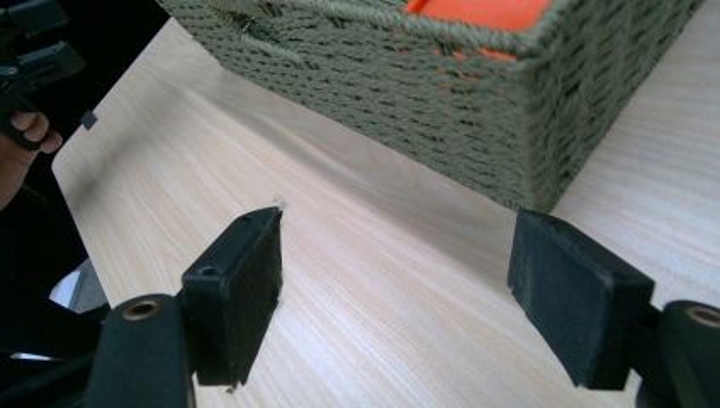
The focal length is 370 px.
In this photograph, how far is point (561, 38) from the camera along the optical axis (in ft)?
0.358

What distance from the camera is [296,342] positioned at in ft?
0.767

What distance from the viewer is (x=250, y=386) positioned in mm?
236

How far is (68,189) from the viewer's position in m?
0.488

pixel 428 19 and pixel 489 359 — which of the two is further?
pixel 489 359

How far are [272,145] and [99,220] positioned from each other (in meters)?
0.247

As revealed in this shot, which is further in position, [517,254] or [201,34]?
[201,34]

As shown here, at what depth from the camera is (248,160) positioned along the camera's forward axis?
1.091ft

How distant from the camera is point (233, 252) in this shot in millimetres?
75

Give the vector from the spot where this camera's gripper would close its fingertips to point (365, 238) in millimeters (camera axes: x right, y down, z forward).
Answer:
(-5, 16, 129)

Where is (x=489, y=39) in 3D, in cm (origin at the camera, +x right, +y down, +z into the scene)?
(3.8, -4.8, 10.8)

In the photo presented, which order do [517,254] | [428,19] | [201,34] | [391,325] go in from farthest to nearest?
[201,34] → [391,325] → [428,19] → [517,254]

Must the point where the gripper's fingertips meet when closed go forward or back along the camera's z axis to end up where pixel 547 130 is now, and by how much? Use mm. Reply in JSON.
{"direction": "forward", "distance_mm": 26}

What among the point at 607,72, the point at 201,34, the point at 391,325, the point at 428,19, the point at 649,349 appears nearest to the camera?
the point at 649,349

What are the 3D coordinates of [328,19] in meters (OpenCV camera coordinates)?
(-0.013, -0.080, 0.159)

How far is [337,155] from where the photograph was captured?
284 mm

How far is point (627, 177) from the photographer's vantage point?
0.184 meters

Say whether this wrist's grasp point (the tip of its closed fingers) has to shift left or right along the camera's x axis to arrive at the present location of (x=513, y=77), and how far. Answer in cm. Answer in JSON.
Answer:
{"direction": "right", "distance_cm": 3.8}

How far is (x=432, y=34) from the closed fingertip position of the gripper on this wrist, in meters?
0.065

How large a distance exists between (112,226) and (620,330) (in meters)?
0.455

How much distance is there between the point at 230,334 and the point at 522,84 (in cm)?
10.6

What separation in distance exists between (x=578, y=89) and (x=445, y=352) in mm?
137

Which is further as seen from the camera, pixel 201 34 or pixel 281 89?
pixel 201 34

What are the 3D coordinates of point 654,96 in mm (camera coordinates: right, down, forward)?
(157, -57, 194)

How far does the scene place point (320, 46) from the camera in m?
0.192

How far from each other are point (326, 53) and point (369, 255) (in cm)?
12.2

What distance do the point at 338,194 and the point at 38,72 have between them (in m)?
0.295
